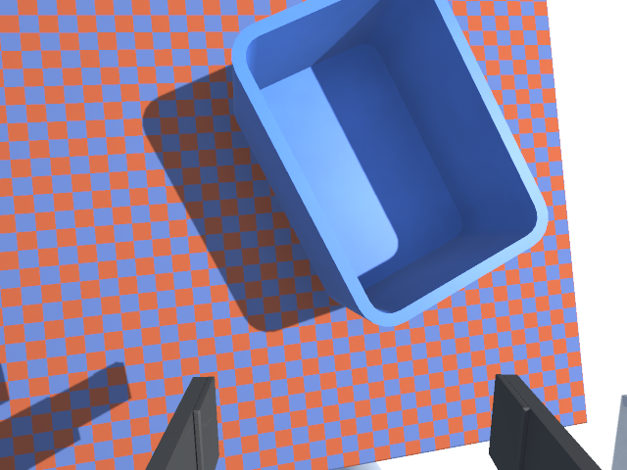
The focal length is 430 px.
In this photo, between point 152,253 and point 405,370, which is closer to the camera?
point 152,253

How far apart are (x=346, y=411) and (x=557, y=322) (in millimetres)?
176

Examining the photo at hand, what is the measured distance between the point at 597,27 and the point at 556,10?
15.2 cm

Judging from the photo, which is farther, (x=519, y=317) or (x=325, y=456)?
(x=519, y=317)

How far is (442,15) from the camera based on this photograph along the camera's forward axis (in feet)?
0.748

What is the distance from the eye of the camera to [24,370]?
264mm

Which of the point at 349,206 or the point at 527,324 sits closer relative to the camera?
the point at 349,206

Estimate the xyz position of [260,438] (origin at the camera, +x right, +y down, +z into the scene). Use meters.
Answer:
(-0.036, 0.136, 0.287)

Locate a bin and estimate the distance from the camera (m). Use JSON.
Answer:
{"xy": [384, 151], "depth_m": 0.304}

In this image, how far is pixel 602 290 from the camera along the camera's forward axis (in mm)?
1371

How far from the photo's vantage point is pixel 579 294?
1356mm

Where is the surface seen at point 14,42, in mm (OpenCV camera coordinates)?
(-187, -120, 268)

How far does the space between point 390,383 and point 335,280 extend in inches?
4.37

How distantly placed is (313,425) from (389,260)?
12.4cm

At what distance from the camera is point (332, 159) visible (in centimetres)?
29.8

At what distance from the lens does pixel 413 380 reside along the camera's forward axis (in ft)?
1.007

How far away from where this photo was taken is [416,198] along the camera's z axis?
0.308 meters

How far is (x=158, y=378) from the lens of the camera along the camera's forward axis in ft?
0.910
